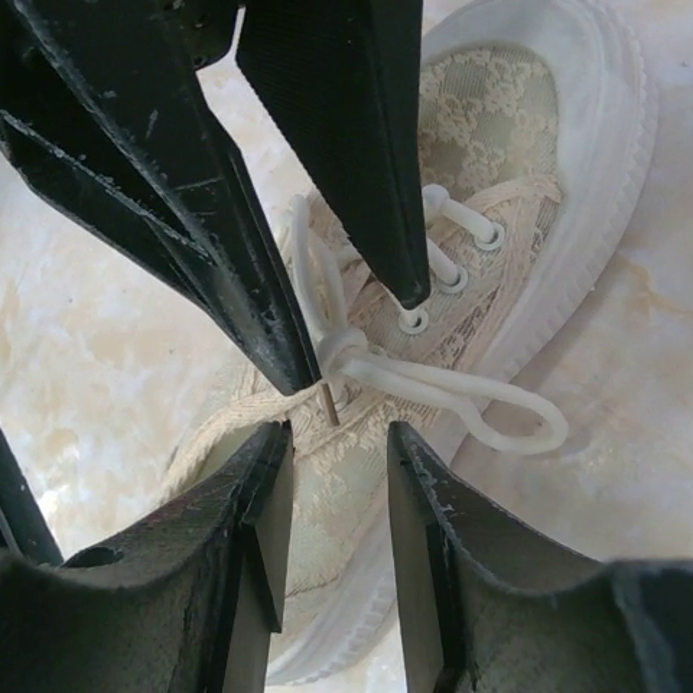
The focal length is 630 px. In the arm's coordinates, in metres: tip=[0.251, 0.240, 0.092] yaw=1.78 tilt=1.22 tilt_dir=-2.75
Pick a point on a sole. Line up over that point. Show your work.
Sole: pixel (345, 631)
Where the gripper would land: (375, 450)
Offset right in the image ≈ -0.027 m
Offset up in the image ≈ -0.050 m
Image right, in the arm's axes = (cos(yaw), sin(yaw)) = (cos(1.78), sin(1.78)) = (-0.208, 0.978)
Image up, in the arm's axes = (-sin(yaw), cos(yaw)) = (-0.978, -0.208)
Move = offset right × image right + offset up × image up = -0.027 × (-0.208, 0.978) + (-0.050) × (-0.978, -0.208) = (0.055, -0.016) m
Goal = tip + move = (0.251, 0.240) + (0.055, -0.016) = (0.306, 0.224) m
Distance to move = √(0.055² + (-0.016)²) = 0.057 m
Lined up already (within 0.02 m)? 0.057 ≥ 0.02, so no
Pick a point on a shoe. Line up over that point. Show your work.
Shoe: pixel (537, 107)
Where the gripper would land: (375, 450)
Offset right in the image ≈ 0.051 m
Offset up in the image ≈ 0.096 m
Image right, in the arm's axes = (cos(yaw), sin(yaw)) = (cos(1.78), sin(1.78)) = (-0.208, 0.978)
Image up, in the arm's axes = (-sin(yaw), cos(yaw)) = (-0.978, -0.208)
Move = offset right × image right + offset up × image up = 0.051 × (-0.208, 0.978) + 0.096 × (-0.978, -0.208) = (-0.104, 0.030) m
Goal = tip + move = (0.251, 0.240) + (-0.104, 0.030) = (0.147, 0.270) m
Distance to move = √((-0.104)² + 0.030²) = 0.108 m
Lined up already (within 0.02 m)? 0.108 ≥ 0.02, so no
